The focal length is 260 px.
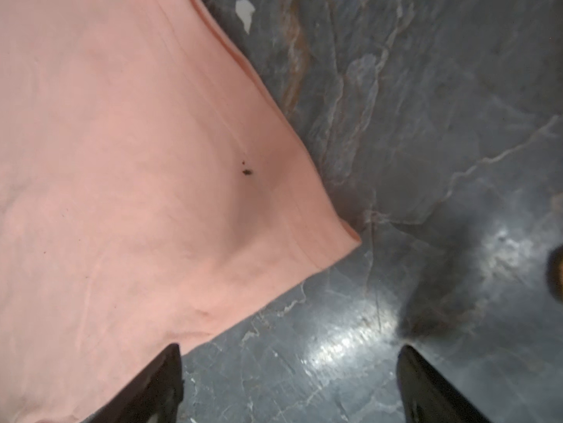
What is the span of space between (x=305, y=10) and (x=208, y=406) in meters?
0.20

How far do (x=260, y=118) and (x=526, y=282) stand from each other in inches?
4.19

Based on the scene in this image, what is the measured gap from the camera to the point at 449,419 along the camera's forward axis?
0.07 m

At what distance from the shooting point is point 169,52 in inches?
4.36

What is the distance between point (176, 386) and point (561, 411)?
12.9 cm

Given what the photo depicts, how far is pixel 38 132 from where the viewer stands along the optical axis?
6.17 inches

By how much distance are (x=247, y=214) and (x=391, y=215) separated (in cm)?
6.0

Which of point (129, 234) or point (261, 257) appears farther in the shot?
point (129, 234)

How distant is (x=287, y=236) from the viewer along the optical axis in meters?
0.11

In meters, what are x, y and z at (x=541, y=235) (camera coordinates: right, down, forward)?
(0.080, 0.007, 0.077)

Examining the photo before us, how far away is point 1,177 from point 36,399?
0.693 ft

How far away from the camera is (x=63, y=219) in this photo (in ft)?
0.55

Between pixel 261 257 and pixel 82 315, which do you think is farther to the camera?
pixel 82 315

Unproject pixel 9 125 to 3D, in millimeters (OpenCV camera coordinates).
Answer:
(-168, -50, 166)

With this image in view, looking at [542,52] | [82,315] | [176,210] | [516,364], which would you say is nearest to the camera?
[542,52]

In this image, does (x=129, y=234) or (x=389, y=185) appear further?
(x=129, y=234)

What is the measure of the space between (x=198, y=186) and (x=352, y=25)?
86mm

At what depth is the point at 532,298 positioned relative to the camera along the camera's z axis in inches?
3.23

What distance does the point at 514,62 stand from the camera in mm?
70

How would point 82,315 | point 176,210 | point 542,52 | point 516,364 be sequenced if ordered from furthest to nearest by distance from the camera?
point 82,315 → point 176,210 → point 516,364 → point 542,52

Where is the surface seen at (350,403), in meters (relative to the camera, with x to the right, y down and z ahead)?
(0.032, 0.083, 0.120)

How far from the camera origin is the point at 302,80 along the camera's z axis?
0.09m

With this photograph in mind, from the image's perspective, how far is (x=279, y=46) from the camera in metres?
0.09
